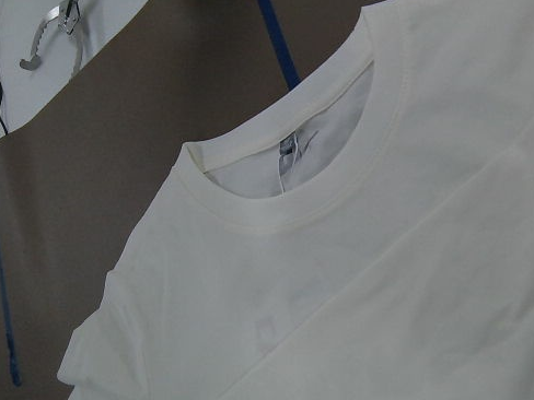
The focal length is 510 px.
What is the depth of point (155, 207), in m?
0.418
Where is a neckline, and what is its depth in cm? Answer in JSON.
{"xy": [375, 43], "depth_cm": 32.2}
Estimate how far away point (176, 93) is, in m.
0.416
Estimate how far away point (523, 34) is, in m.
0.274
